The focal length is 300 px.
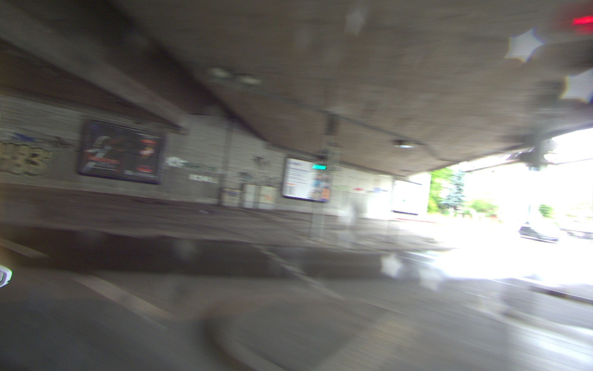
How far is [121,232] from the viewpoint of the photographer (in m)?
7.66

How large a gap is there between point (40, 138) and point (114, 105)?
4.05 metres

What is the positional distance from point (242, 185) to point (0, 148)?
1158cm

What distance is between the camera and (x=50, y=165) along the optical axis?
14832 mm

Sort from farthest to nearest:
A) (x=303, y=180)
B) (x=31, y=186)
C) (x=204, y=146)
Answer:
(x=303, y=180)
(x=204, y=146)
(x=31, y=186)

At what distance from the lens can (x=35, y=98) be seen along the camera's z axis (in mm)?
14414

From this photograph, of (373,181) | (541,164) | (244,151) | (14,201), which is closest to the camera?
(541,164)

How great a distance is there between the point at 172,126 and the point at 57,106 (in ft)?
17.2

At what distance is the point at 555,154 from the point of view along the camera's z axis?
15.4 feet

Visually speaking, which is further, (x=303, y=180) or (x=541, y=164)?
(x=303, y=180)

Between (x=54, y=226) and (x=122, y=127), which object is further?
(x=122, y=127)

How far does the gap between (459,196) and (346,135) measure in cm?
5691

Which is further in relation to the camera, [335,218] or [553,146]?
[335,218]

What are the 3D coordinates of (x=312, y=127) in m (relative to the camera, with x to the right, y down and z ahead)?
(0.66, -2.79, 13.40)

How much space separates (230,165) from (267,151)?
2.65 meters

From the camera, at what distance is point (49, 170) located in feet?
48.6

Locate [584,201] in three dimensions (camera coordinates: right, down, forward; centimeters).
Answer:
(2992, 80, 3178)

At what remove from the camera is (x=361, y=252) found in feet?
31.1

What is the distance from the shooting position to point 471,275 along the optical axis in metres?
7.58

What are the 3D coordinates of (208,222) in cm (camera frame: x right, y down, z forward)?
(-311, 95, 1059)

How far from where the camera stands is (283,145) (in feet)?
65.3

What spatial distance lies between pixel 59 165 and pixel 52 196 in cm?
381

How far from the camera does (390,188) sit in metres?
25.8
